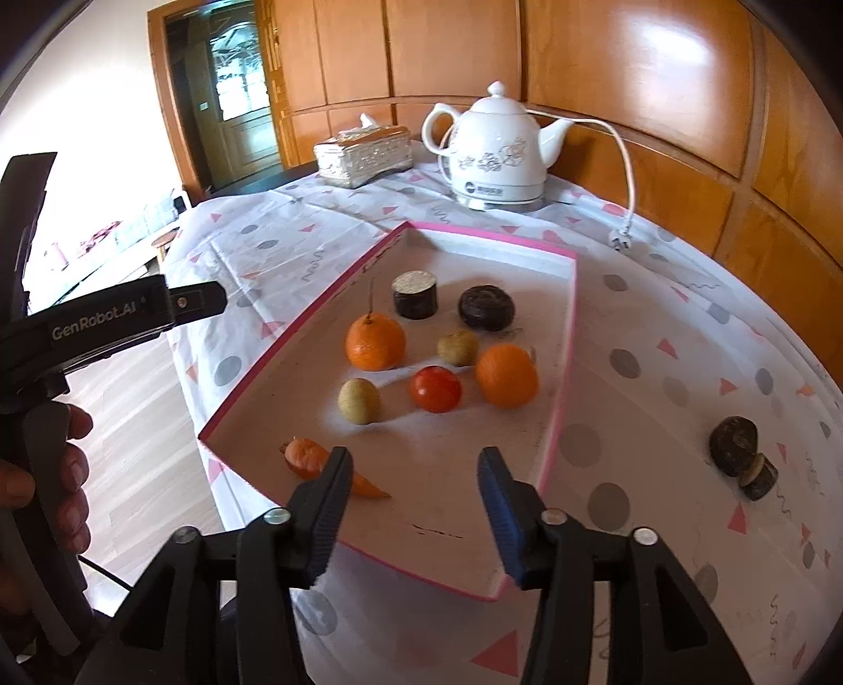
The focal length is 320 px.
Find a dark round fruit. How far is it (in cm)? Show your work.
Position in the image: (486, 307)
Opposite edges: (458, 303), (514, 313)
Size in the image = sqrt((514 - 458)^2 + (313 - 303)^2) = 57 px
Actual size: about 4.4 cm
Distance from the camera = focal length * actual size / size in the image = 320 * 4.4 / 57 = 24.7 cm
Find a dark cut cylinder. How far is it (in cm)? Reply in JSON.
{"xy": [415, 294], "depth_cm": 24.2}
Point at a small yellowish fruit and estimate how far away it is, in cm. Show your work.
Position in the image: (457, 348)
Opposite edges: (437, 348), (479, 348)
Size in the image = 479 - 437 = 42 px
Actual size: about 2.8 cm
Distance from the camera = focal length * actual size / size in the image = 320 * 2.8 / 42 = 21.3 cm
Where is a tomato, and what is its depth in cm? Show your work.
Position in the image: (436, 389)
Opposite edges: (411, 381), (461, 398)
Size in the image = sqrt((461 - 411)^2 + (398 - 381)^2) = 53 px
Actual size: about 3.1 cm
Distance from the camera = focal length * actual size / size in the image = 320 * 3.1 / 53 = 18.7 cm
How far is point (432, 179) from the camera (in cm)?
51.6
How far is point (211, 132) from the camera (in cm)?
251.7
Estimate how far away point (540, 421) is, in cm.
19.1
